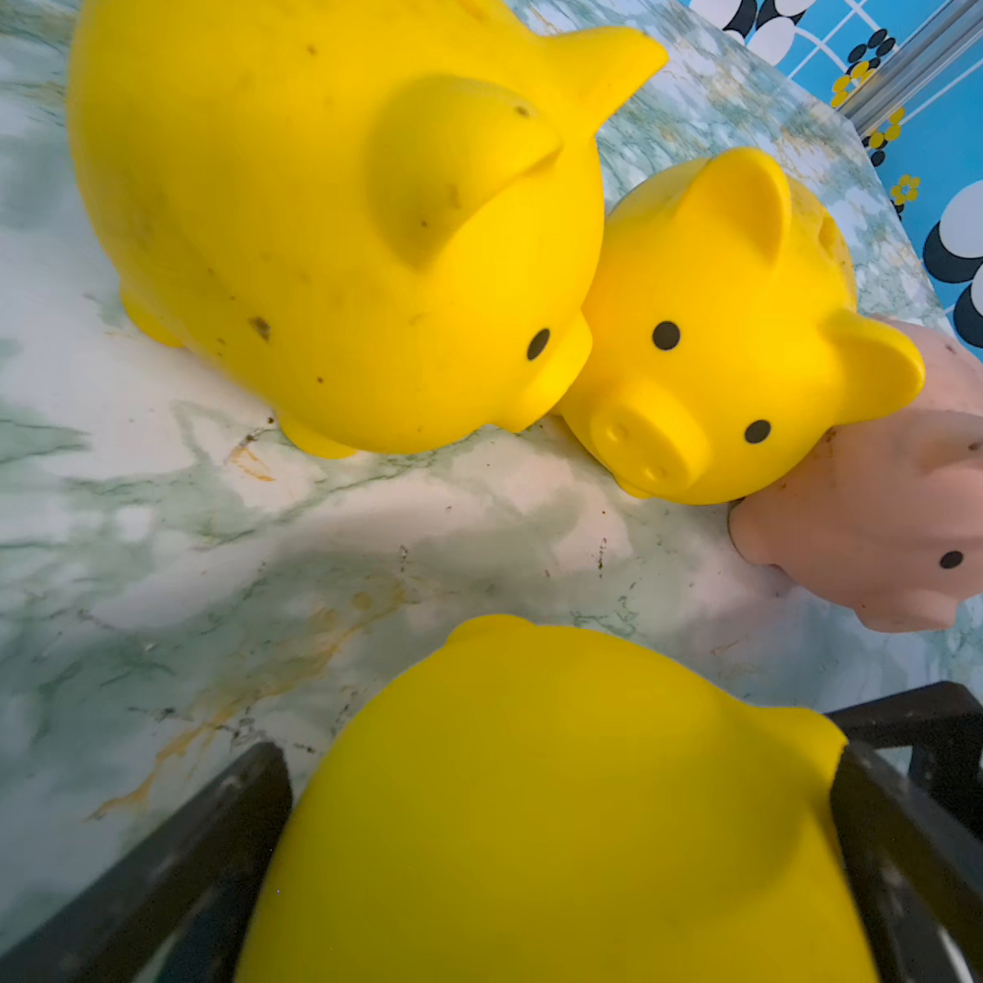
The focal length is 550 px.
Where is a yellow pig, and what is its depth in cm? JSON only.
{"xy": [338, 165], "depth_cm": 9.0}
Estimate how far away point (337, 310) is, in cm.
10.0
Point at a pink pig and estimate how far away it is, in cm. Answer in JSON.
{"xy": [885, 520], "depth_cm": 19.3}
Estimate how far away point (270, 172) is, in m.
0.09
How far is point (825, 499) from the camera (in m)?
0.20
